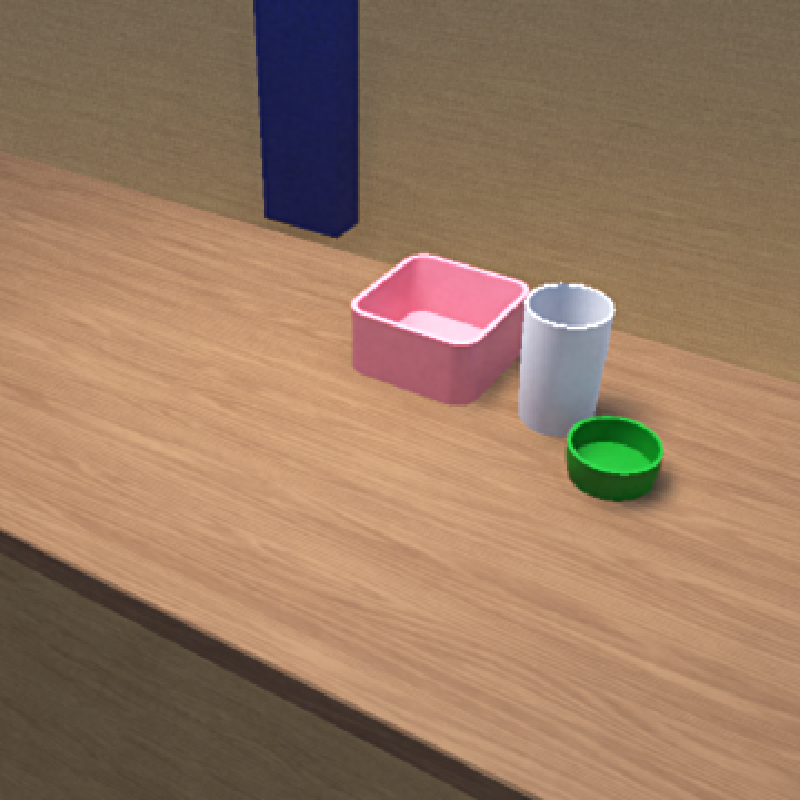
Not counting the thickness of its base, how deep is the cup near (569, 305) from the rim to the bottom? roughly 4 inches
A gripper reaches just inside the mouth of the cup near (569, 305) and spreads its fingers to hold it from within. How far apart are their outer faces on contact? roughly 3 inches
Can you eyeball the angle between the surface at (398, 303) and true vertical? roughly 1 deg
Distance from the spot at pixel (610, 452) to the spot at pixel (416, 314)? roughly 11 inches
